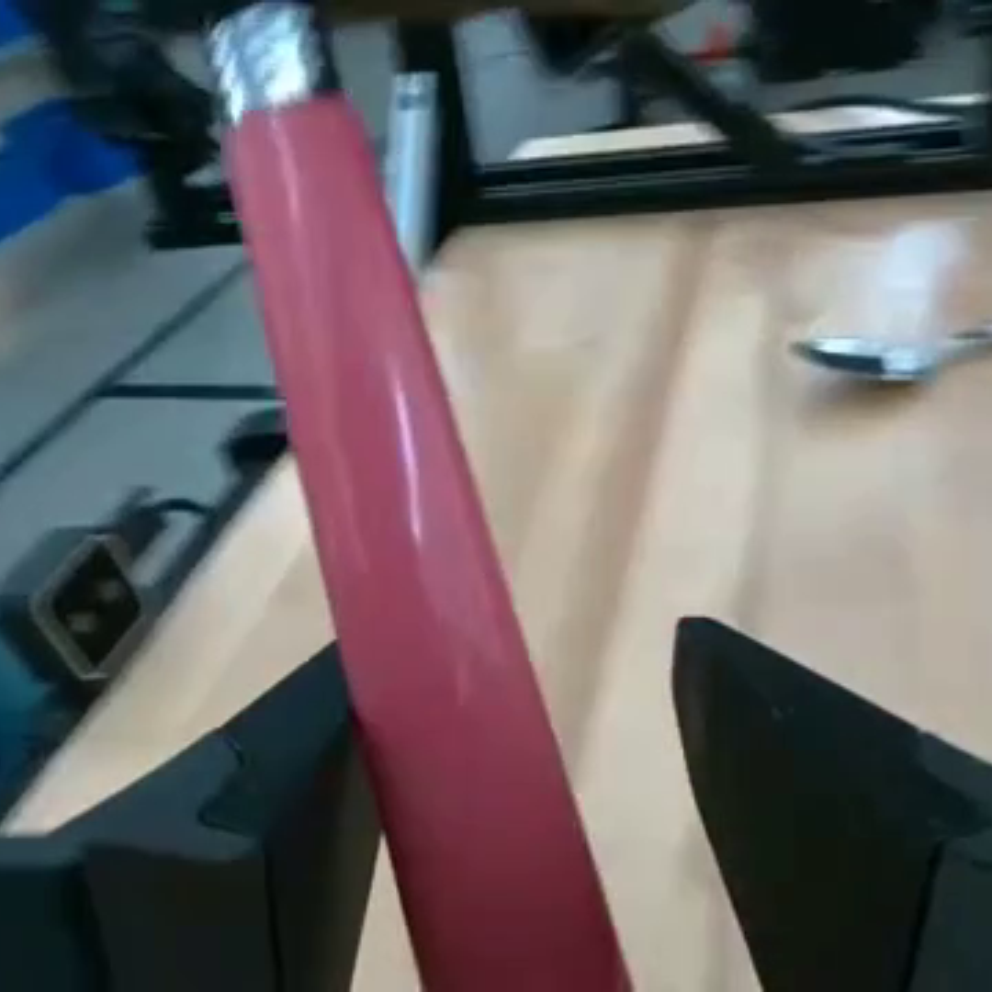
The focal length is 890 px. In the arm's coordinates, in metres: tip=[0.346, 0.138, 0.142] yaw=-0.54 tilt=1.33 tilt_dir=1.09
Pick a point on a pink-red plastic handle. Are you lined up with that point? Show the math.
Pink-red plastic handle: at (491, 863)
Where the gripper would land if it went straight down: (530, 649)
Offset right in the image ≈ -0.005 m
Offset up in the image ≈ -0.030 m
Image right, in the arm's axes = (cos(yaw), sin(yaw)) = (cos(-0.54), sin(-0.54)) = (0.858, -0.514)
Image up, in the arm's axes = (-sin(yaw), cos(yaw)) = (0.514, 0.858)
Move = offset right × image right + offset up × image up = -0.005 × (0.858, -0.514) + (-0.030) × (0.514, 0.858) = (-0.020, -0.023) m
Goal = tip + move = (0.346, 0.138) + (-0.020, -0.023) = (0.326, 0.115) m
Distance to move = √((-0.020)² + (-0.023)²) = 0.030 m
Lined up (within 0.02 m)? 0.030 ≥ 0.02, so no
